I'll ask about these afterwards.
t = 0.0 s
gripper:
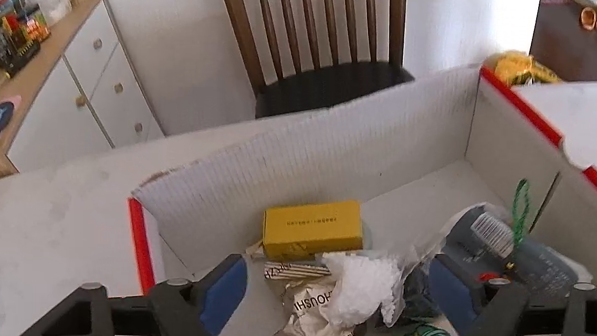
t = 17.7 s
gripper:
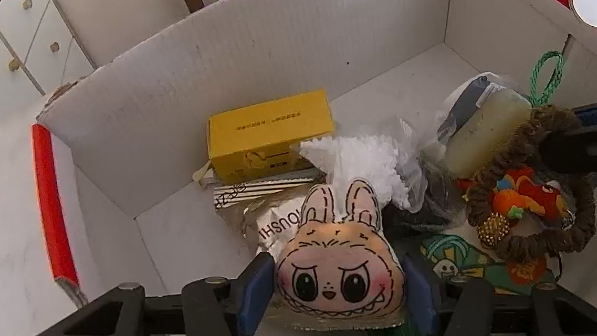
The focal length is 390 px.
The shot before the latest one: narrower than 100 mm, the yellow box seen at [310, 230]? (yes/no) yes
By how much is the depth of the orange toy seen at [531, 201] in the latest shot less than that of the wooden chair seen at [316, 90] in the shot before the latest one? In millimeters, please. 825 mm
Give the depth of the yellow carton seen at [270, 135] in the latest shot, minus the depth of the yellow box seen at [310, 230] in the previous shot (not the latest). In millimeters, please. -68 mm
